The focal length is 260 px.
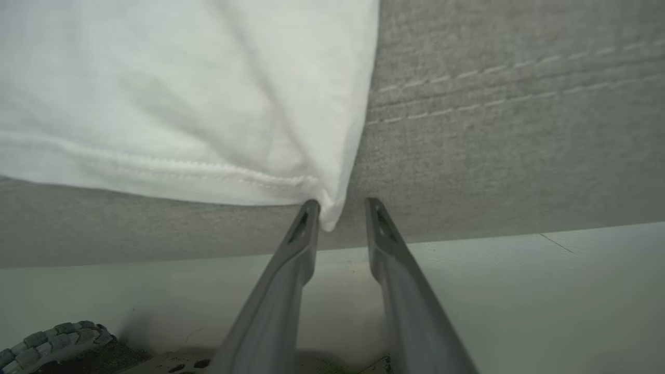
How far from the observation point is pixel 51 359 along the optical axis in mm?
290

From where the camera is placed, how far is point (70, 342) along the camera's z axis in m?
0.316

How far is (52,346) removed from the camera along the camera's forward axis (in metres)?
0.293
